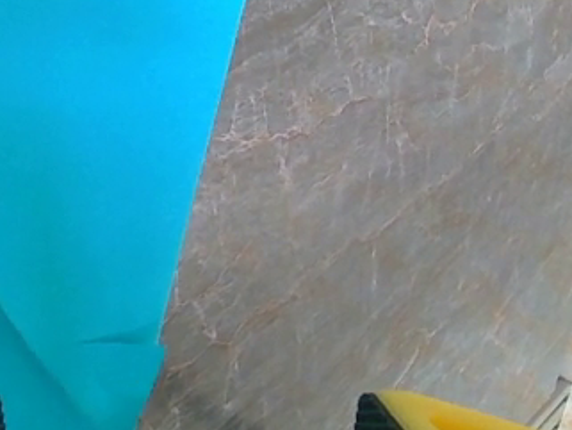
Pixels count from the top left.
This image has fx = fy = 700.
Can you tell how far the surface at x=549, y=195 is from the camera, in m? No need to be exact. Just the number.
0.41
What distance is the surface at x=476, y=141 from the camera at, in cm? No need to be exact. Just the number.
30
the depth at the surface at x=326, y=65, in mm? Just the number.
192
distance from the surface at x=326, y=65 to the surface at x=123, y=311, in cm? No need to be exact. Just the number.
9
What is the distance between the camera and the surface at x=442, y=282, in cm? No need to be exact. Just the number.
33
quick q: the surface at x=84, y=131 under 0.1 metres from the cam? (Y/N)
N
